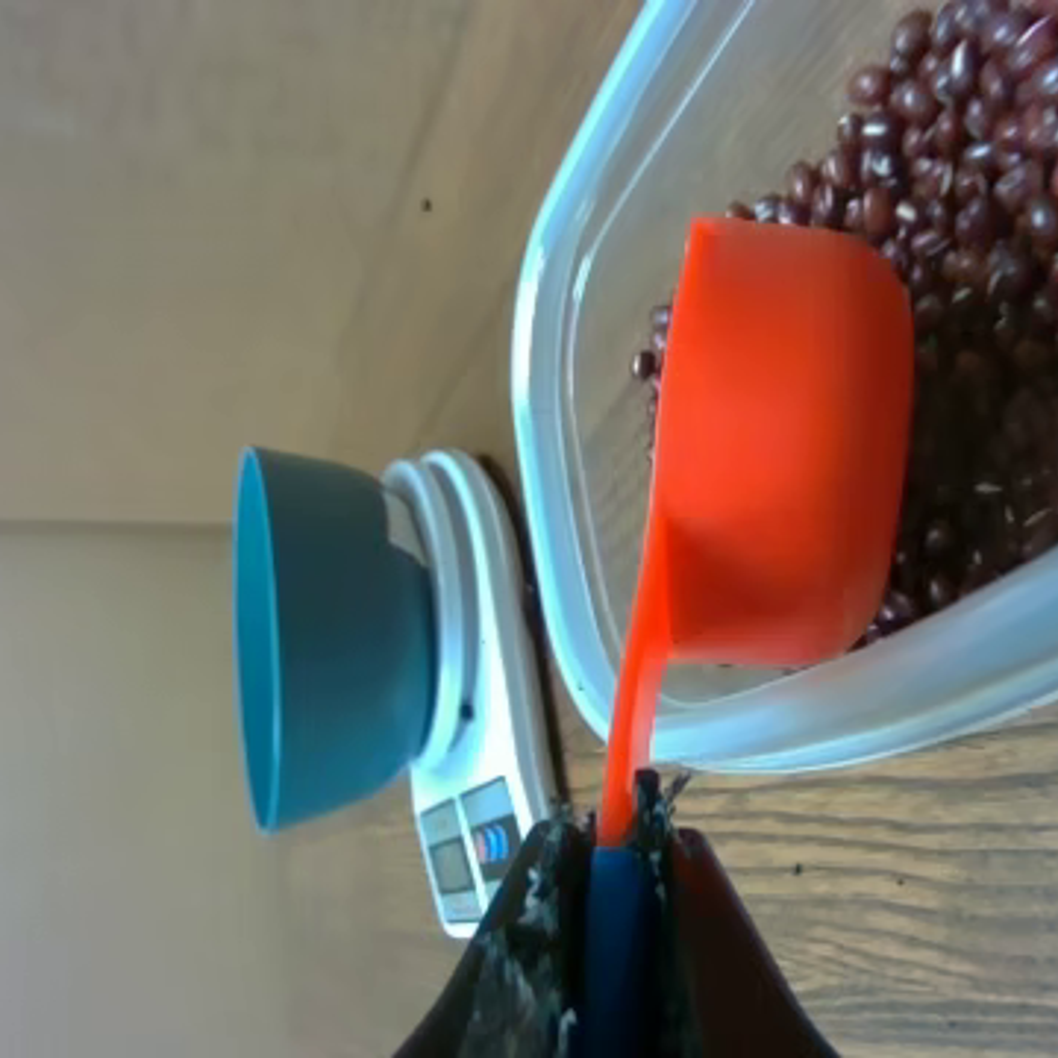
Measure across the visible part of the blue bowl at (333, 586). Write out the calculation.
Real size ≈ 14.0 cm
Edge pixels: (330, 463), (339, 807)
Apparent size = √((339 - 330)² + (807 - 463)²) = 344 px
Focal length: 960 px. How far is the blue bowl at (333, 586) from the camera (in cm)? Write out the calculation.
Distance = focal length · real size / apparent size = 960 · 14.0 / 344 = 39.1 cm
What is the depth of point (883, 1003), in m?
0.218
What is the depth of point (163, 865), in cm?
105.4
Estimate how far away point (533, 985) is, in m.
0.062
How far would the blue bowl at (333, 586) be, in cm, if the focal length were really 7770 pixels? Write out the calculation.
Distance = focal length · real size / apparent size = 7770 · 14.0 / 344 = 316.2 cm
